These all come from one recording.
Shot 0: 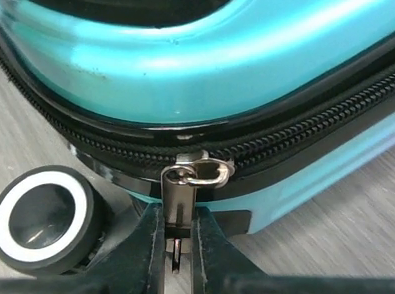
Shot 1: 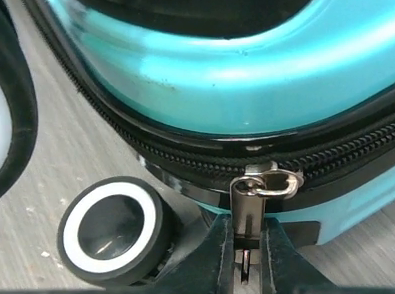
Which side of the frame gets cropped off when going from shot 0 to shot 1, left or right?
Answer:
Right
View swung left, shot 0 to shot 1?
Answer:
Yes
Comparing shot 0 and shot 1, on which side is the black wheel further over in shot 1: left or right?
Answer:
Right
